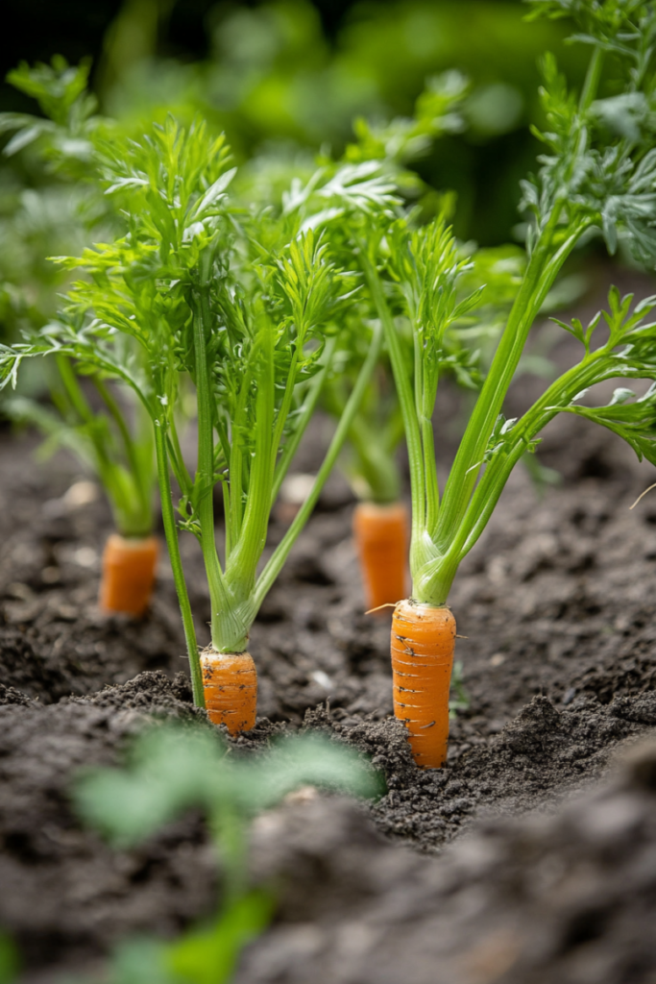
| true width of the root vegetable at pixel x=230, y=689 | 1 inch |
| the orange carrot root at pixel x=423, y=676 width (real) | 1 inch |
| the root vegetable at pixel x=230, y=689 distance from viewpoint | 22 inches |
